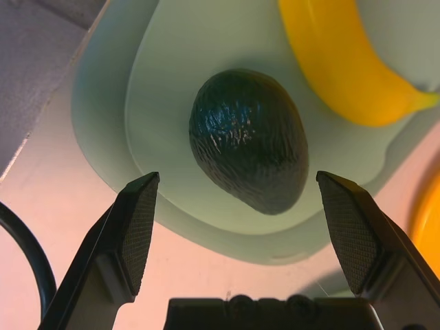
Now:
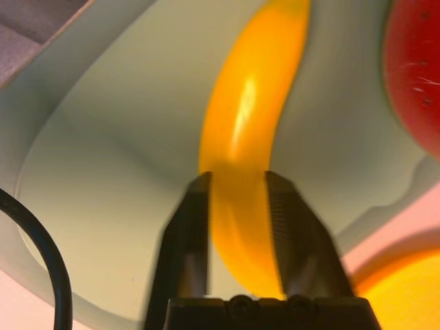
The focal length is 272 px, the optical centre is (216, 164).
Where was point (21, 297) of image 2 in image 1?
hidden
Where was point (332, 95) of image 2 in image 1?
out of view
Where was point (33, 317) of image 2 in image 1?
[153, 258]
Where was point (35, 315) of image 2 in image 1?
[154, 256]
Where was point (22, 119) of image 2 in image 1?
[118, 58]
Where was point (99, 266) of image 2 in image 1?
[204, 195]
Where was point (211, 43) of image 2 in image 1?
out of view
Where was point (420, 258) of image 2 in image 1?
out of view
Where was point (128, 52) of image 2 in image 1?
out of view
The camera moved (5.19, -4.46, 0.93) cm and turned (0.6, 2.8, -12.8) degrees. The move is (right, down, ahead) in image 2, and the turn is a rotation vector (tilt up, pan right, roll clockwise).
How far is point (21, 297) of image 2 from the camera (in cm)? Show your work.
Same point in image 1: hidden, so can't triangulate
Depth by eye ≈ 16.7 cm
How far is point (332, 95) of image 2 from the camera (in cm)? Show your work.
Same point in image 1: out of view, so can't triangulate
Depth by eye ≈ 15.4 cm
